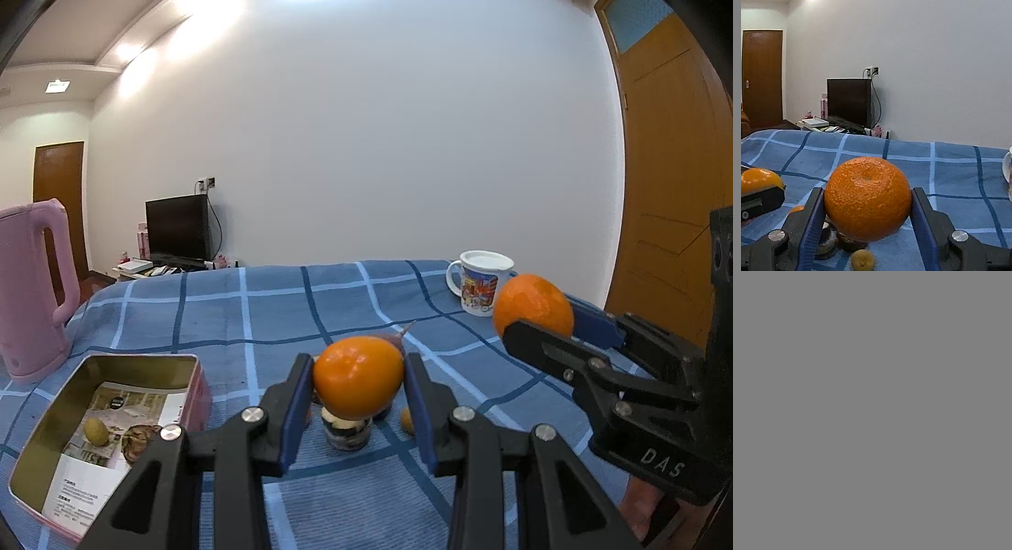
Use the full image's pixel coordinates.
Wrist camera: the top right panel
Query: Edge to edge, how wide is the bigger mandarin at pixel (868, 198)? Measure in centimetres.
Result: 4.4 cm
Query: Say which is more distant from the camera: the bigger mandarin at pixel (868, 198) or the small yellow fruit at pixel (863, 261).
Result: The small yellow fruit
